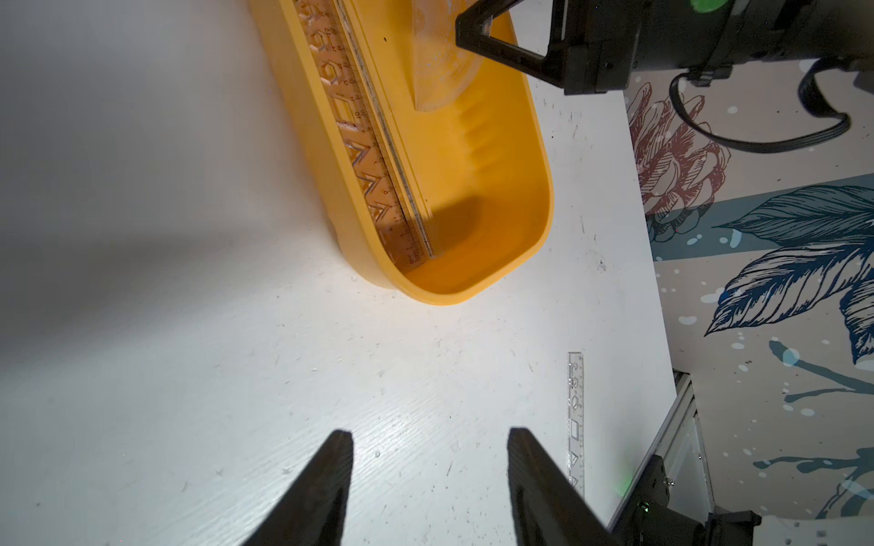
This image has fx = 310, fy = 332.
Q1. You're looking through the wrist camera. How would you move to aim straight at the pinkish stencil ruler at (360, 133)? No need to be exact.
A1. left: 2 in, up: 3 in

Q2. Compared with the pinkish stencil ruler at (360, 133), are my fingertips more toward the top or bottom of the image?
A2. bottom

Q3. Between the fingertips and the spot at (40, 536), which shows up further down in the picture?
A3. the spot at (40, 536)

